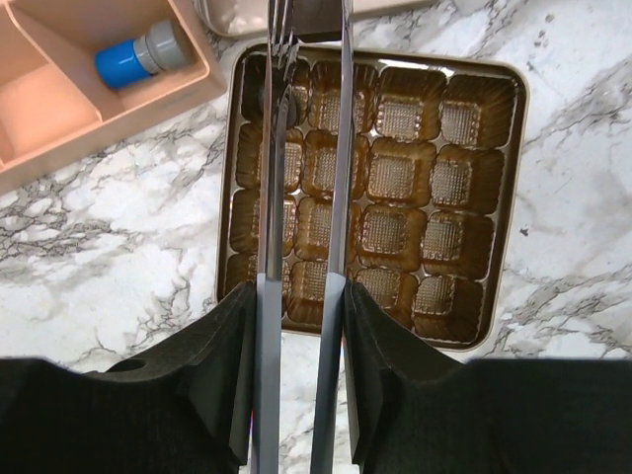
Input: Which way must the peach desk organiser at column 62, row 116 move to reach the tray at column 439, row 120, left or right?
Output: right
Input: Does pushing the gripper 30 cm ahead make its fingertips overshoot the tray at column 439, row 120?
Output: Yes.
